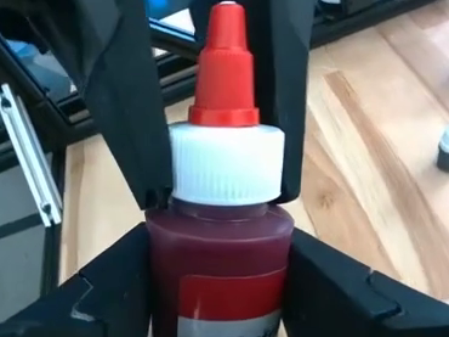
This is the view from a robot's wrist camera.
The off-center distance of the white cap at pixel [187, 177] from the gripper centerline is 1.0 centimeters left.
I need to move sideways to line up with the dark red food coloring bottle at pixel [220, 262], and the move is 0.3 centimeters left.
For the fingers to point right at the white cap at pixel [187, 177], the wrist-cam view says move up.
